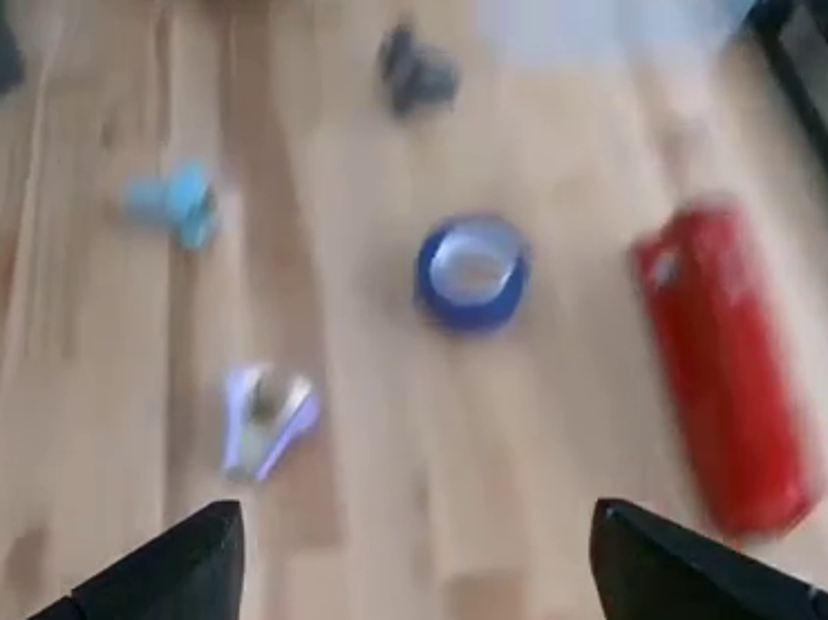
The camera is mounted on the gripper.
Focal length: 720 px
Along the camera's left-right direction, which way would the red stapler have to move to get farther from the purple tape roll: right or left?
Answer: right
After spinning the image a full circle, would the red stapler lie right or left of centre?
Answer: right
